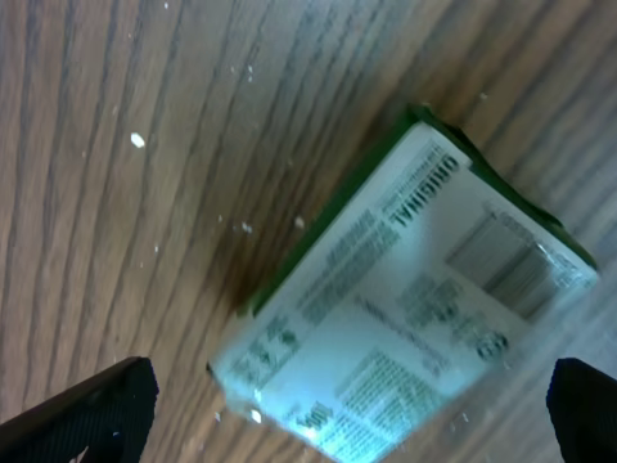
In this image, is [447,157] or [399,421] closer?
[447,157]

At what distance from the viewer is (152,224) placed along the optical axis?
0.441 feet

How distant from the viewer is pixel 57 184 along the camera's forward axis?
0.14 metres

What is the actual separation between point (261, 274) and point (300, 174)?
0.04m

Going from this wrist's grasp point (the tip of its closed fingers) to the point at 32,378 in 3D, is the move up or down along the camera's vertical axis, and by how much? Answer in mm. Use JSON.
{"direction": "down", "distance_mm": 24}

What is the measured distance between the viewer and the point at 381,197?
86mm

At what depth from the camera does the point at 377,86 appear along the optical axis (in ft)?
0.34

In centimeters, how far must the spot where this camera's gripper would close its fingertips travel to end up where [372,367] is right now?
1.0

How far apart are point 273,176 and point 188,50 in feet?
0.13

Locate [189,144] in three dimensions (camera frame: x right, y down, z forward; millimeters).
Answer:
(-33, -25, 122)

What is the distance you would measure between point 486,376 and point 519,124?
77 millimetres

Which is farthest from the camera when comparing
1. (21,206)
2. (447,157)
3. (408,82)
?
(21,206)

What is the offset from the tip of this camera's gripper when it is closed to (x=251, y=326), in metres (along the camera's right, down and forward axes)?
(-0.022, -0.011, 0.011)

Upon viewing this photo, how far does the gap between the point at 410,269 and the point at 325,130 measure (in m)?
0.04

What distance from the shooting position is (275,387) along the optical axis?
10.9 cm

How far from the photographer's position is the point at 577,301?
0.363ft

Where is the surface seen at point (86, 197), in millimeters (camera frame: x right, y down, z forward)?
(-69, -11, 137)

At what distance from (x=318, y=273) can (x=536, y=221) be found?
48 mm

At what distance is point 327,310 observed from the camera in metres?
0.10

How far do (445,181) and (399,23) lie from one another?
4.4cm

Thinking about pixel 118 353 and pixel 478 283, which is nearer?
pixel 478 283

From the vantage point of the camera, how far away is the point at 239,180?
0.12 metres

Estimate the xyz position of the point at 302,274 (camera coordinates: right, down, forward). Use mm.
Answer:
(-1, 10, 96)

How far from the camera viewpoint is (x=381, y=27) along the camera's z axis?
0.10 metres

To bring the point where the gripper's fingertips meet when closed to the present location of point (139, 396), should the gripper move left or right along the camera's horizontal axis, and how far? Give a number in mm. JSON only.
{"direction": "left", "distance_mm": 45}

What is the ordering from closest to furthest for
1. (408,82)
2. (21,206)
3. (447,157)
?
(447,157) → (408,82) → (21,206)

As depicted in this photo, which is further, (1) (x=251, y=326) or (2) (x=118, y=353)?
(2) (x=118, y=353)
